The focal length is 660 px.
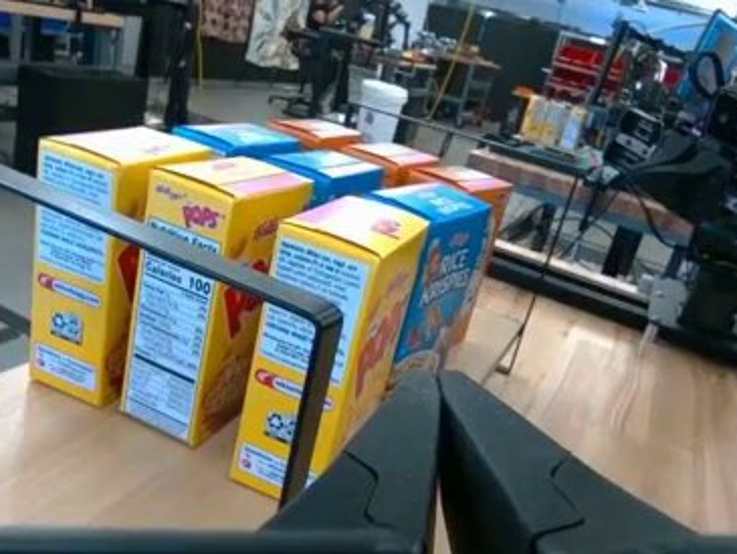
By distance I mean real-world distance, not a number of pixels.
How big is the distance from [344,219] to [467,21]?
15.524 ft

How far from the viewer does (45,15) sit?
11.253ft

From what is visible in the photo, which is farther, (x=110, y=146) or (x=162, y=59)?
(x=162, y=59)

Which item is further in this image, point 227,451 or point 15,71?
point 15,71

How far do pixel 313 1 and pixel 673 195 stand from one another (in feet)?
16.105

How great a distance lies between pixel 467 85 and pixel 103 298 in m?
4.713

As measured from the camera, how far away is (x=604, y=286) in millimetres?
813

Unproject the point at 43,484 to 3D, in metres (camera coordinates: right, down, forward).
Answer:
(-0.131, 0.084, 0.264)

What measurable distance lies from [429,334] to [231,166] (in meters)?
0.137

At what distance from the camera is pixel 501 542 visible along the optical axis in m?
0.069

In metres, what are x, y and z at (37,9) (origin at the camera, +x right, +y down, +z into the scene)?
(-1.687, -1.364, 3.376)

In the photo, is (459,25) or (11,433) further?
(459,25)

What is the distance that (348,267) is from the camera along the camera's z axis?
0.789 ft

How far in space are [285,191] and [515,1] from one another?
4741mm

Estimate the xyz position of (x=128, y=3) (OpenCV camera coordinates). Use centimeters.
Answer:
(-142.2, -162.2, 392.1)

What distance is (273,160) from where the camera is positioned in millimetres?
349

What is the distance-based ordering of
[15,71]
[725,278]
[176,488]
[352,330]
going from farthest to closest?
[15,71] > [725,278] > [176,488] > [352,330]

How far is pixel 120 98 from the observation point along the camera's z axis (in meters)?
3.566

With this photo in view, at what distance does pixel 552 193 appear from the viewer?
179.6 cm

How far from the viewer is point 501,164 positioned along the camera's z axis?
5.992ft

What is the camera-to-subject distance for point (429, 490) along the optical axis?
2.58 inches

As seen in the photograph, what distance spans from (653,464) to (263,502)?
0.319 meters

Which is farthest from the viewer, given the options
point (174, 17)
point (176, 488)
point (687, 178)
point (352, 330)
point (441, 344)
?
point (174, 17)
